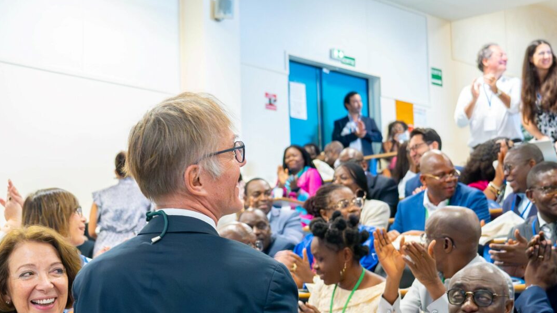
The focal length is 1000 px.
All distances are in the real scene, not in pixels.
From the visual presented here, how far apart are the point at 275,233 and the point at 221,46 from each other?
4380 millimetres

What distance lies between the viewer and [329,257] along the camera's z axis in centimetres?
499

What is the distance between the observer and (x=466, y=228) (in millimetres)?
4199

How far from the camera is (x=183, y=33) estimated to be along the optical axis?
37.1 ft

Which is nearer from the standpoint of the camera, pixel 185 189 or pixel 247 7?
pixel 185 189

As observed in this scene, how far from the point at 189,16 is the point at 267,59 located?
1.31m

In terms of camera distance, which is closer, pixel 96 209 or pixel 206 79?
pixel 96 209

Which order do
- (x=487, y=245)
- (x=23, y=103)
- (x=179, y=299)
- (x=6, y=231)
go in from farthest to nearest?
(x=23, y=103) → (x=487, y=245) → (x=6, y=231) → (x=179, y=299)

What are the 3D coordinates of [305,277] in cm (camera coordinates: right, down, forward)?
(15, 68, 565)

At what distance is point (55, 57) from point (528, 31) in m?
8.47

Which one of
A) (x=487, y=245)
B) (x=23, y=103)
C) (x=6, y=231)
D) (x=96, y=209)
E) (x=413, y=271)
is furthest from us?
(x=23, y=103)

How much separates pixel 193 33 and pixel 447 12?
4.87m

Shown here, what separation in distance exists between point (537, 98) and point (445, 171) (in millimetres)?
2804

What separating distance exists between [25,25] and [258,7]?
10.8 ft

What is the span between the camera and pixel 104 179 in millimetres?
10368

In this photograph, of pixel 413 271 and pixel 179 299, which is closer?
pixel 179 299

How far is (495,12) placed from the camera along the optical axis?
1500 centimetres

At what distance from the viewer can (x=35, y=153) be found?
31.9 ft

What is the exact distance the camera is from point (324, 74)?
13183 millimetres

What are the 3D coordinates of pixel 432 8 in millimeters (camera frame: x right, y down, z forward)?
(2132, -2065, 14413)

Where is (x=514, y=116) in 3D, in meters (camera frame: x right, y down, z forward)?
(2.16, -0.36, 9.51)

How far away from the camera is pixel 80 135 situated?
33.3 feet

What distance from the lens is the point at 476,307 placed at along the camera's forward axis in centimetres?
310
